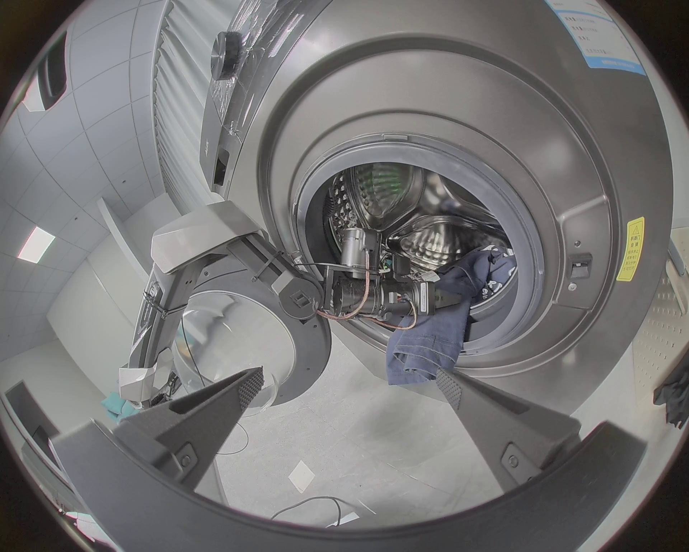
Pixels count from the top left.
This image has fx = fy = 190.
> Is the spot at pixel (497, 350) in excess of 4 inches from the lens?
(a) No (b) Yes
b
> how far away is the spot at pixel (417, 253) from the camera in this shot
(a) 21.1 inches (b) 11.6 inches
a
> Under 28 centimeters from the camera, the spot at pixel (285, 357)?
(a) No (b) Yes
a
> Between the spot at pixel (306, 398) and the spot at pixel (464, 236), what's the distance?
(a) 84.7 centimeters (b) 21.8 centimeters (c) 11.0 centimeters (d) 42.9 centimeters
a
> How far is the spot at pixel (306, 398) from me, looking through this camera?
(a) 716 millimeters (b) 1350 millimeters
a
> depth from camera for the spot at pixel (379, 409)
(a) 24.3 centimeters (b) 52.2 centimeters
b
